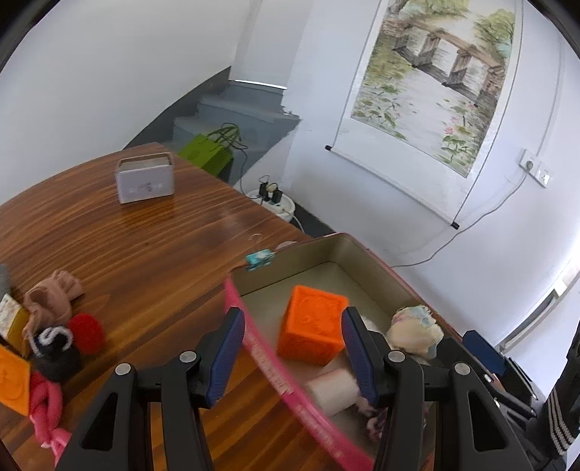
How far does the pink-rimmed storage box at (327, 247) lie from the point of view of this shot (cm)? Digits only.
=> 29.8
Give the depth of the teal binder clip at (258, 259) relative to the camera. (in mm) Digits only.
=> 218
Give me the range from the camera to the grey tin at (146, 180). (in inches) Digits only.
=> 13.1
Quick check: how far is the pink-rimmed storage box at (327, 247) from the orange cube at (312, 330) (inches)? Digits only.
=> 5.5
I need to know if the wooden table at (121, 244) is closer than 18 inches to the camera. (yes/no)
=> Yes
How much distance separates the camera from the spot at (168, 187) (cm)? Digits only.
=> 36.7
